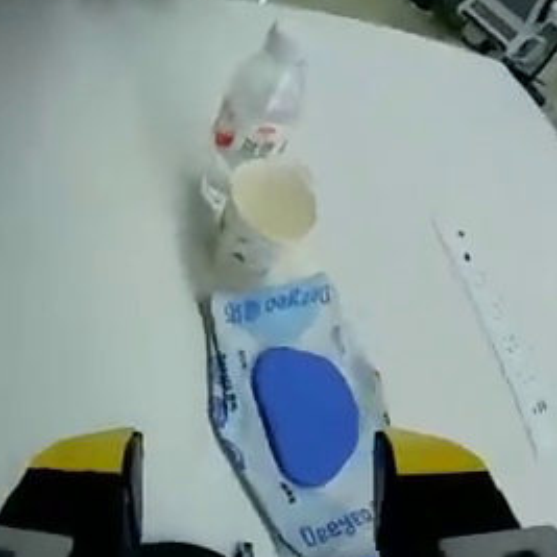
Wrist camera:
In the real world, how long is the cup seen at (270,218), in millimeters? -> Maybe 92 millimeters.
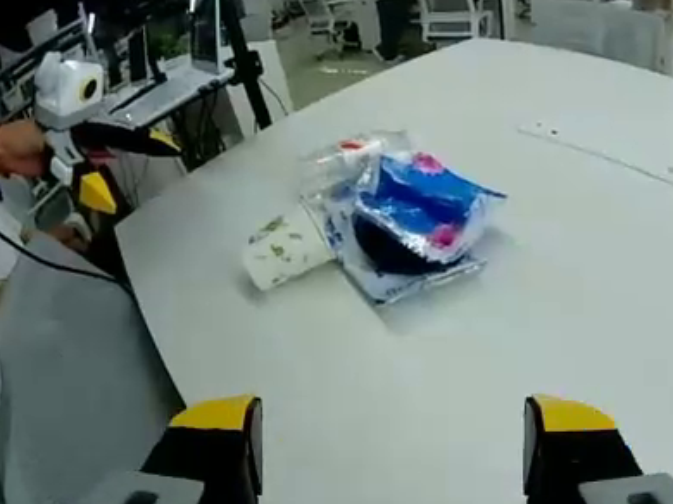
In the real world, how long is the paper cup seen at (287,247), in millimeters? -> Maybe 80 millimeters.
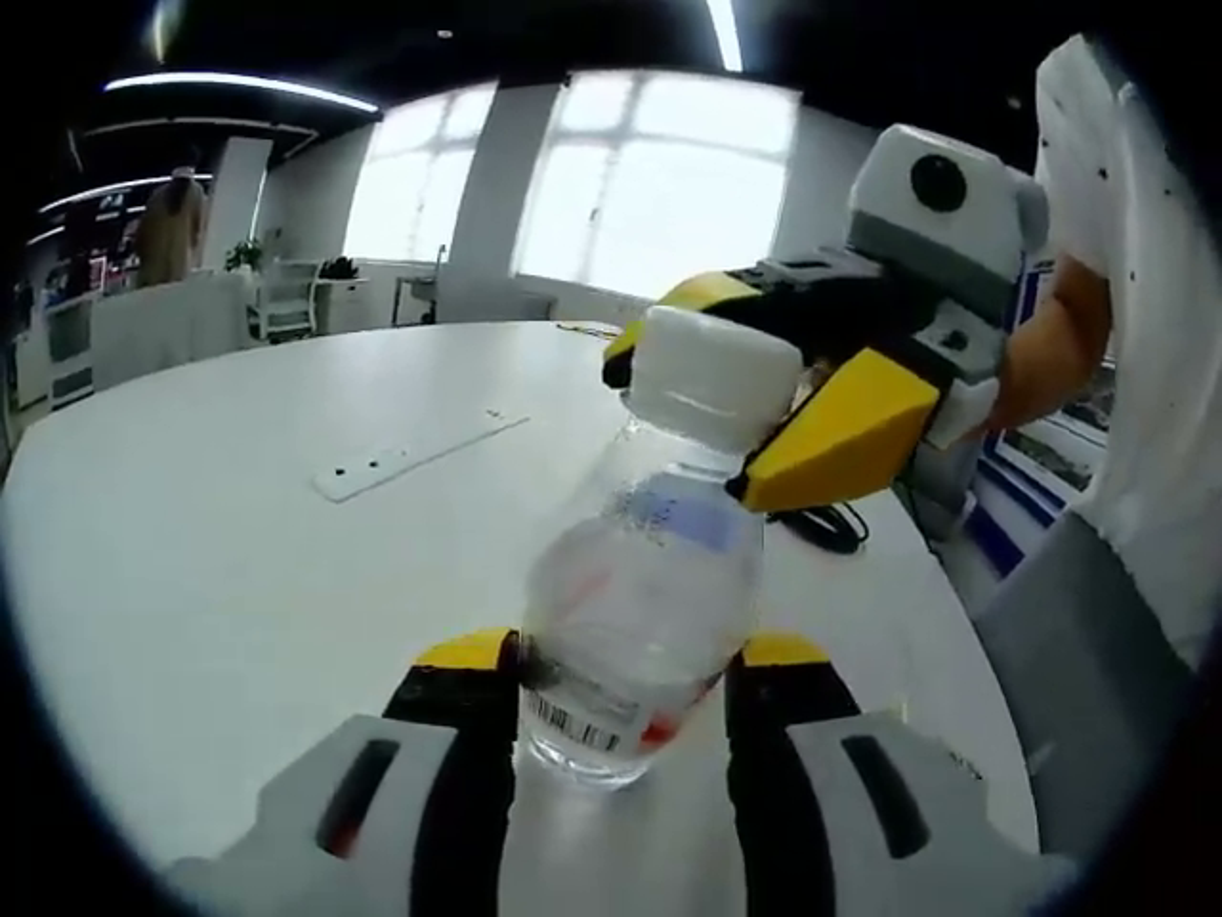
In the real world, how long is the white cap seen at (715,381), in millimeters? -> Maybe 31 millimeters.
